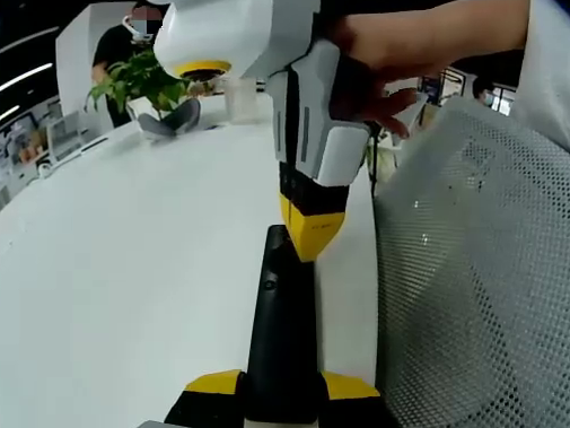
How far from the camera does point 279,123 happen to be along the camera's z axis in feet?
0.47

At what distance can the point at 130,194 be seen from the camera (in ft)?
0.98

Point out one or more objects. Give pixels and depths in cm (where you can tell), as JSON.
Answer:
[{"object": "potted plant", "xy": [154, 76], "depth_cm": 47.5}, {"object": "small glass", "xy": [240, 97]}, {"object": "white table", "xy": [114, 290], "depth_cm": 15.9}, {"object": "long black remote control", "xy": [282, 330], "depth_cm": 12.6}, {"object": "person", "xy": [124, 40]}]

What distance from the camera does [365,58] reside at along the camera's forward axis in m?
0.10

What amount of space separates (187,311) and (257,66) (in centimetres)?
16.0

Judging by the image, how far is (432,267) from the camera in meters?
0.15

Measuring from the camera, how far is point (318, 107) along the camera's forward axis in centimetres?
9.3

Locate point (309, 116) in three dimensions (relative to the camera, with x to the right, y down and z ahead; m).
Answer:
(0.011, -0.044, 0.102)

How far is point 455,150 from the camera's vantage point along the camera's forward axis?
0.532ft

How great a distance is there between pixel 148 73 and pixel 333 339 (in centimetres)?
68.1

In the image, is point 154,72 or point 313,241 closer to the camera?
point 313,241

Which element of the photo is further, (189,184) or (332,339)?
(189,184)

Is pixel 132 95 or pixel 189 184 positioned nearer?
pixel 189 184

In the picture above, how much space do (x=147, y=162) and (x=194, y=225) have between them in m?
0.28

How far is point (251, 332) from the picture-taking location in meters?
0.14

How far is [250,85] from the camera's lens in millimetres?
529

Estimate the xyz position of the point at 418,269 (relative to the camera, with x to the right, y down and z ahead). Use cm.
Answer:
(10.5, 4.0, 16.3)

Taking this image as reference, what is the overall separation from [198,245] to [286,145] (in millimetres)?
124
